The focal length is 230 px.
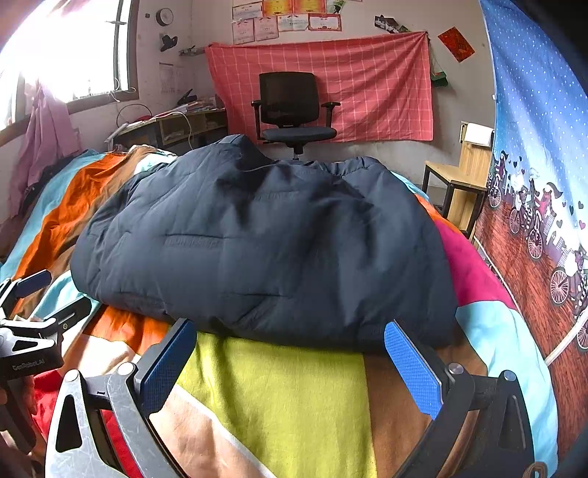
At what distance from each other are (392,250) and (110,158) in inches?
41.84

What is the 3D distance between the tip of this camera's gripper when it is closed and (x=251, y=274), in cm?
5.2

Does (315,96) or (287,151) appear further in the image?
(287,151)

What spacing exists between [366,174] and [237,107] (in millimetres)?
1753

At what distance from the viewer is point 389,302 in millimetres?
158

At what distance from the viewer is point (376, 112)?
1.49 m

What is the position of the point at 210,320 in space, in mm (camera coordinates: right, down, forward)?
(-65, 52, 170)

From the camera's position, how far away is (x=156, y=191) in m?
0.23

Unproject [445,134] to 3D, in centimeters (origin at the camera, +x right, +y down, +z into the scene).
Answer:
(141.6, -110.2, 146.7)

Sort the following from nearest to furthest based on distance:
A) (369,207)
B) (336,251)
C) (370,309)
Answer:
1. (370,309)
2. (336,251)
3. (369,207)

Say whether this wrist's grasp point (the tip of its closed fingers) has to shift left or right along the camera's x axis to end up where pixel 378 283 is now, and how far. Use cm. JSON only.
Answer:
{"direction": "right", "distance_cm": 6.7}

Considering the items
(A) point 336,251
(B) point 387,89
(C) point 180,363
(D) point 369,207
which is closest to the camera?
(C) point 180,363

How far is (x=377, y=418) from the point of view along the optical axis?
5.85 inches

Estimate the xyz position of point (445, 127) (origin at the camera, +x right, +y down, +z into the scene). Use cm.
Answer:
(141.0, -115.8, 142.7)

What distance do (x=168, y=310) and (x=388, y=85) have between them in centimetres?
206.6

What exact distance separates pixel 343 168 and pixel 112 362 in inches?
15.88

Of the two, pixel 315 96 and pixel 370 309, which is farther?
pixel 315 96

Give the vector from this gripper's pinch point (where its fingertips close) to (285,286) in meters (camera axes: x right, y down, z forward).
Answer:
(-0.004, -0.014, 0.034)

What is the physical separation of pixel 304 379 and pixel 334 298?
82 mm

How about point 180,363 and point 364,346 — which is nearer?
point 180,363

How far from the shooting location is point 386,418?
14.8cm

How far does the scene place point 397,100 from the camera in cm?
140.4

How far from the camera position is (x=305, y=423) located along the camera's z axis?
0.483ft

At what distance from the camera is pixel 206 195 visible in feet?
0.64

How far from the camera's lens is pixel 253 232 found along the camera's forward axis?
180 mm

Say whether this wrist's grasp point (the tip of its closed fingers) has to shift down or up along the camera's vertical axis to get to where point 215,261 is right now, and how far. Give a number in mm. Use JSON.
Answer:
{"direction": "up", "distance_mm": 32}

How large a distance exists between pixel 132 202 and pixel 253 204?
0.18m
